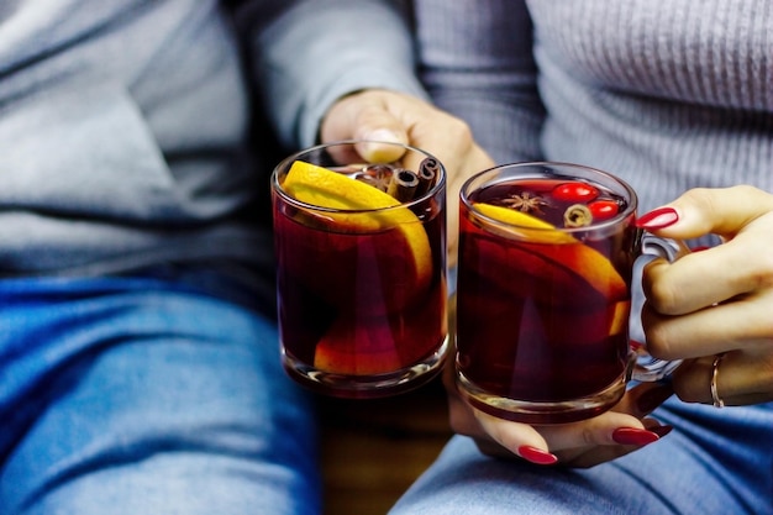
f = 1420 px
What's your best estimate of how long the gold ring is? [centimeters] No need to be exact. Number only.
2
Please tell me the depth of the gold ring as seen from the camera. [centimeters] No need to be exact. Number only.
62
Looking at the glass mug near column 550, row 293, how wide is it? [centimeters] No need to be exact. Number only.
9
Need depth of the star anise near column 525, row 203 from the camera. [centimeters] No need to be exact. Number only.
59
